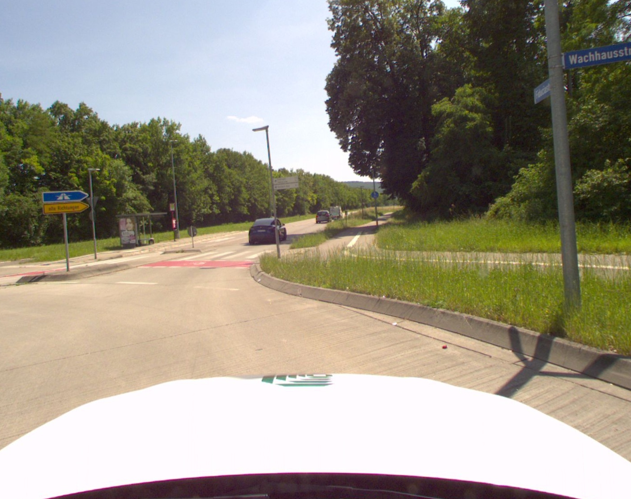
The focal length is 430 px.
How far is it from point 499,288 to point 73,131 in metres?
53.0

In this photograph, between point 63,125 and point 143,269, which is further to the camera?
point 63,125

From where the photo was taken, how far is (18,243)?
122ft

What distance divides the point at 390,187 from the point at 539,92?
33043 mm

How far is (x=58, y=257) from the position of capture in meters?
24.6

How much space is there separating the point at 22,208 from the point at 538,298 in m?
42.6

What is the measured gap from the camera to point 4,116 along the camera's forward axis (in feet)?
136

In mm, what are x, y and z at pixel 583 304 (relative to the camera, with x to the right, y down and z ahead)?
(3054, 602, 5240)

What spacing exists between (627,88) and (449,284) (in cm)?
1487

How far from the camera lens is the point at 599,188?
537 inches

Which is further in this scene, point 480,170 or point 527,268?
point 480,170

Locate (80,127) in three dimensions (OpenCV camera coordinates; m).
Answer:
(-27.11, -13.80, 47.31)

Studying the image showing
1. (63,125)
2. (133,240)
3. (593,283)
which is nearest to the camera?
(593,283)

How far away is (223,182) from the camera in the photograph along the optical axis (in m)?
73.7

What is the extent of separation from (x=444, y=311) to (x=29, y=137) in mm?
45316

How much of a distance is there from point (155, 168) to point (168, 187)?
4645 millimetres

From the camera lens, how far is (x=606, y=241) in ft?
38.5

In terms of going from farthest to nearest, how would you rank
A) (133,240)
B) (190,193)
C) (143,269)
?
1. (190,193)
2. (133,240)
3. (143,269)

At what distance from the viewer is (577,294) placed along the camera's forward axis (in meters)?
5.86

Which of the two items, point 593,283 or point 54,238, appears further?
point 54,238

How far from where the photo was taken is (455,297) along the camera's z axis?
6024mm

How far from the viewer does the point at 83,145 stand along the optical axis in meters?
45.4

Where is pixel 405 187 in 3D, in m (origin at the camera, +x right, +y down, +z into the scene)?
(7.91, -5.63, 39.04)
